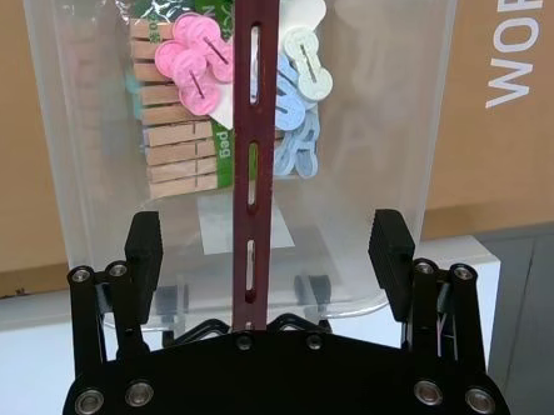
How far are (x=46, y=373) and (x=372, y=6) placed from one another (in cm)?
41.6

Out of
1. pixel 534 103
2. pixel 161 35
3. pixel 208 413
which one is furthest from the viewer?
pixel 534 103

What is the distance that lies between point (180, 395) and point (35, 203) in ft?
1.12

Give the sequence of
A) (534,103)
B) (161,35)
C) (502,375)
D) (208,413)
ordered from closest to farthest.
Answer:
(208,413)
(161,35)
(534,103)
(502,375)

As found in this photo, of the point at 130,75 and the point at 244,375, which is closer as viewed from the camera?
the point at 244,375

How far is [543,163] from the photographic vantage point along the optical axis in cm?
47.8

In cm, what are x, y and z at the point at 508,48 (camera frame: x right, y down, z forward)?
(19.4, -13.4, 42.1)

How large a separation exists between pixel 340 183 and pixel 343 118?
0.200ft

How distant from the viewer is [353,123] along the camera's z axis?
40.5cm

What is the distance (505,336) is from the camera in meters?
1.42

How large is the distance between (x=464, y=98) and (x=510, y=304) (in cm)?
109.7

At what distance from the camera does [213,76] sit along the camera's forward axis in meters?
0.33

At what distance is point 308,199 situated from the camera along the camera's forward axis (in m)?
0.44

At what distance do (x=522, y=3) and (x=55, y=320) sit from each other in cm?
47.4

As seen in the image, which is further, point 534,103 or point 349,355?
point 534,103

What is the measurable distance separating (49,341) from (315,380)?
377 mm

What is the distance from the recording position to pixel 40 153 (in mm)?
378

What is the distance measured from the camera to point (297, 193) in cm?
44.3

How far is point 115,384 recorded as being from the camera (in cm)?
11.2

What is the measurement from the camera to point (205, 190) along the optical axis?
394 millimetres

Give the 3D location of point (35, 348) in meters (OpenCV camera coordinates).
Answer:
(-0.212, 0.124, 0.421)

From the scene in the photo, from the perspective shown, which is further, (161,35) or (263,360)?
(161,35)

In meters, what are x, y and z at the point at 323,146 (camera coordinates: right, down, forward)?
(0.038, -0.051, 0.415)
